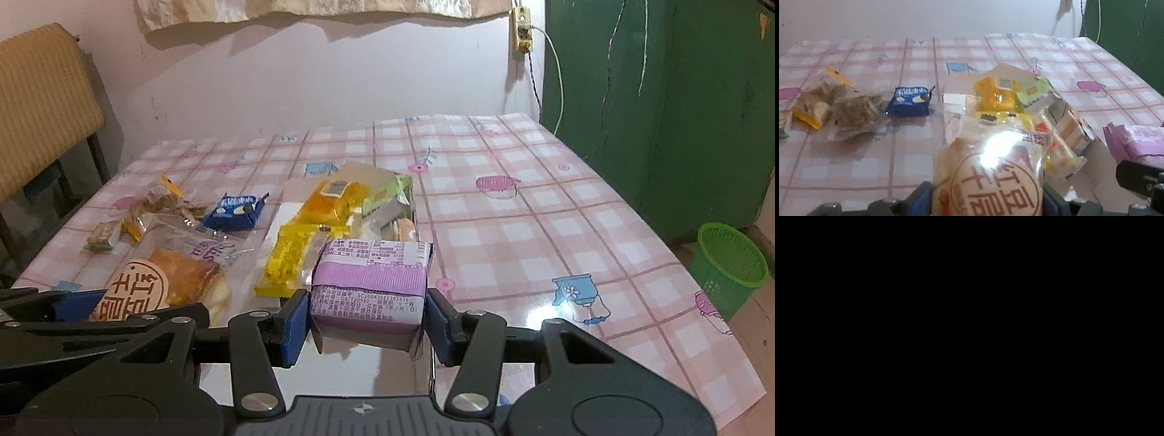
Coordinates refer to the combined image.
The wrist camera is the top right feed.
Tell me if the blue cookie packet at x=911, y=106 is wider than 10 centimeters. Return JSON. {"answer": false}
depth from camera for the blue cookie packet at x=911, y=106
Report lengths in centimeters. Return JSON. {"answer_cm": 36.0}
